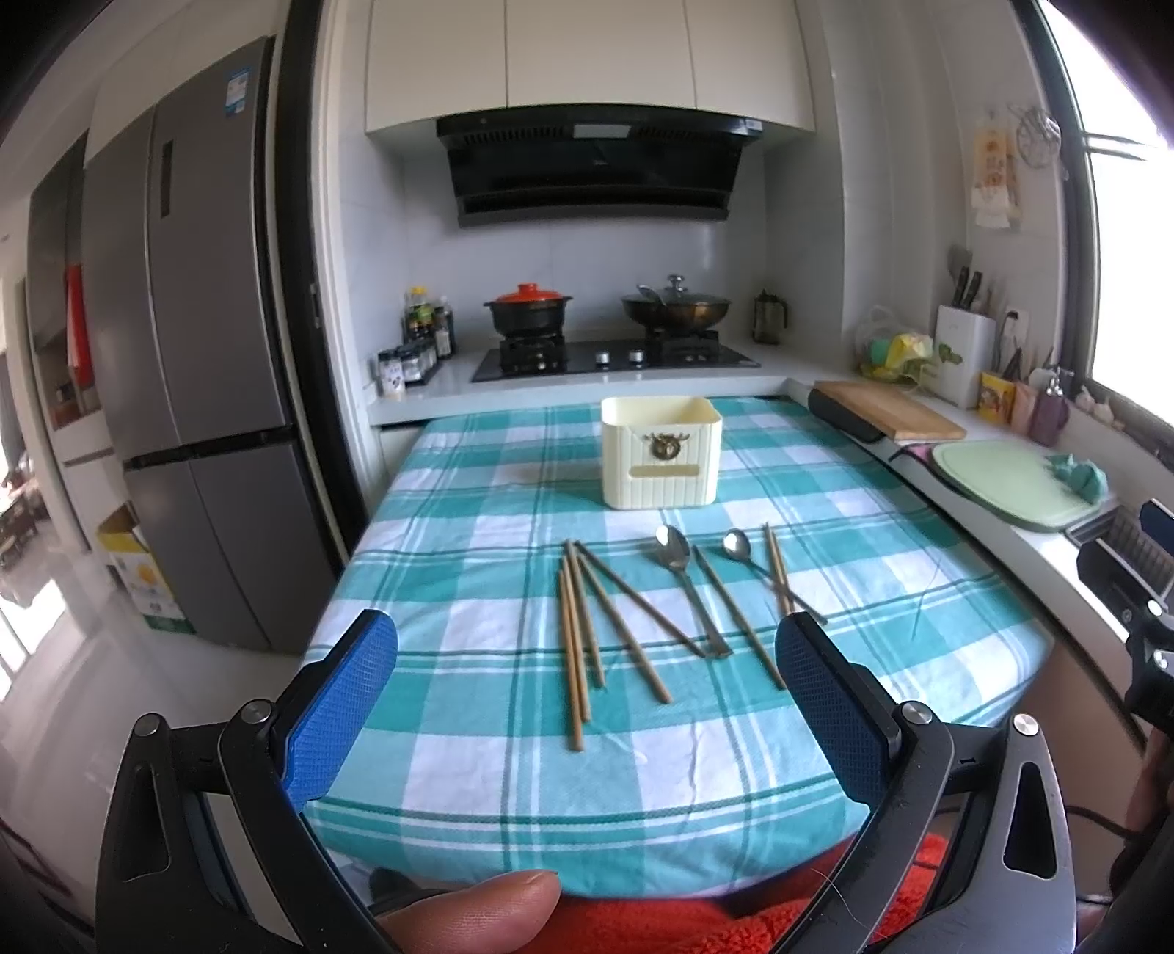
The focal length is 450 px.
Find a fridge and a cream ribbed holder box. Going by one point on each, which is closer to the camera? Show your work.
Fridge: at (266, 534), depth ≈ 102.7 cm
Cream ribbed holder box: at (662, 445), depth ≈ 58.2 cm
Compare the depths: 58.2 < 102.7
Closer to the camera: cream ribbed holder box
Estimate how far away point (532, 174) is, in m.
1.111
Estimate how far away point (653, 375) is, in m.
1.062
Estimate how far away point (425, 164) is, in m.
1.170
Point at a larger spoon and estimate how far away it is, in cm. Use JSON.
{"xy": [670, 541], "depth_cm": 52.6}
